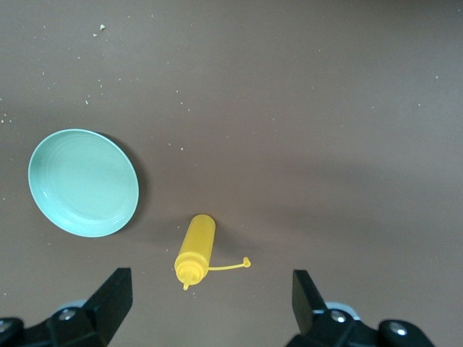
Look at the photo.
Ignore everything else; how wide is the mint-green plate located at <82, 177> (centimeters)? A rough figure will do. 20 centimeters
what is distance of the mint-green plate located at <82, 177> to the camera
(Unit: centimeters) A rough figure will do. 51 centimeters
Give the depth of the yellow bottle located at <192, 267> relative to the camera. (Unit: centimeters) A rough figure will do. 38 centimeters
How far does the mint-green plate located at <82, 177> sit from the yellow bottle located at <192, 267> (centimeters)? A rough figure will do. 28 centimeters
